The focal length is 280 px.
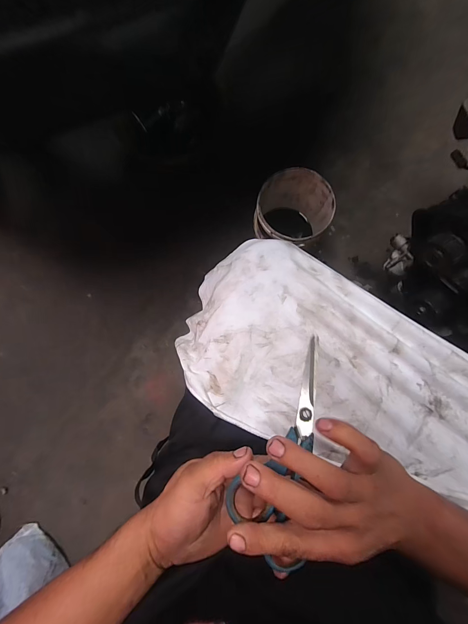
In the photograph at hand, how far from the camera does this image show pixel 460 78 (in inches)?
34.15

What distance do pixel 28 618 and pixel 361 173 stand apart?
1.033 metres

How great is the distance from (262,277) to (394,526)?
0.990 feet

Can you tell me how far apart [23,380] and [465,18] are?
178.5 cm

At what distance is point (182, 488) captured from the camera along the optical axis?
248 millimetres

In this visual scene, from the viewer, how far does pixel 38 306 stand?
2.644 ft

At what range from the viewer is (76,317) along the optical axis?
796 millimetres

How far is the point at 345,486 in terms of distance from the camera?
0.612 feet

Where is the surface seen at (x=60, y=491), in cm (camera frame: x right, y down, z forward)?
(-45.9, 47.5, 73.8)

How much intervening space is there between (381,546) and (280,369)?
0.709 ft

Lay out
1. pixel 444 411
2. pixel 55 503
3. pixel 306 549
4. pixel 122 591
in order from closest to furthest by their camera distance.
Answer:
pixel 306 549
pixel 122 591
pixel 444 411
pixel 55 503

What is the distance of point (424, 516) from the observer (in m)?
0.226

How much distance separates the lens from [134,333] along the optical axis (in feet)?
2.605

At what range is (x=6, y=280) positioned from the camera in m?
0.813

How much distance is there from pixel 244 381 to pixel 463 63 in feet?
4.030

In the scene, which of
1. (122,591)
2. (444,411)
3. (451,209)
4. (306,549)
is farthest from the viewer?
(451,209)

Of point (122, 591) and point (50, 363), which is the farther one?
point (50, 363)

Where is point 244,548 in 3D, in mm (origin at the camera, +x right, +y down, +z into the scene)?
(8, 164, 194)

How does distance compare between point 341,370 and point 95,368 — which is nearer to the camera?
point 341,370

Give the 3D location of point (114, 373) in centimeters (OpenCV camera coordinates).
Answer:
(-32.9, 16.9, 77.0)

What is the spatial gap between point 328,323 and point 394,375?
0.114 metres

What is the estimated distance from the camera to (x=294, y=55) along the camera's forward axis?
2.681 feet

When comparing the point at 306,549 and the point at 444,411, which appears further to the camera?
the point at 444,411
